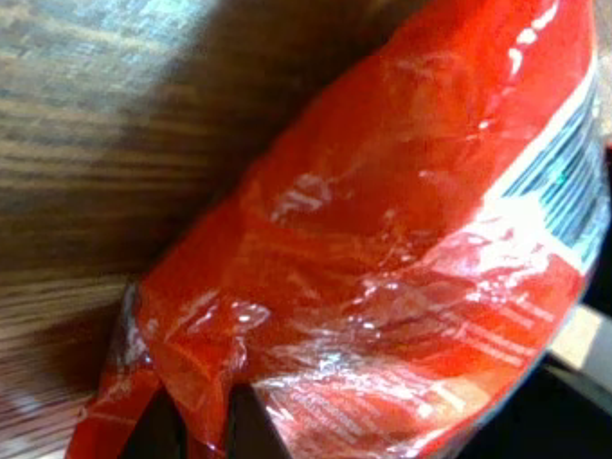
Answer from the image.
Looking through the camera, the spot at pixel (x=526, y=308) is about 105mm away.
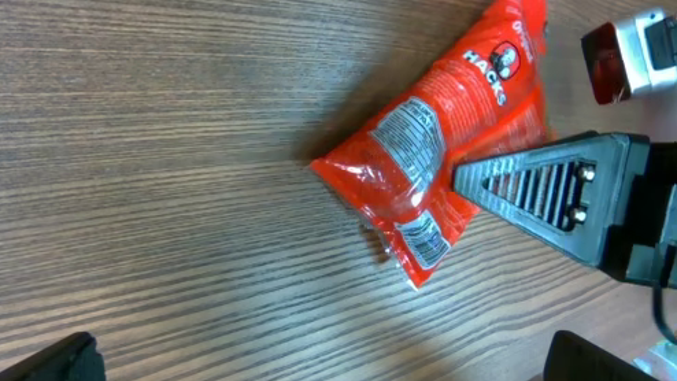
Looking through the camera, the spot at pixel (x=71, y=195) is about 165mm away.
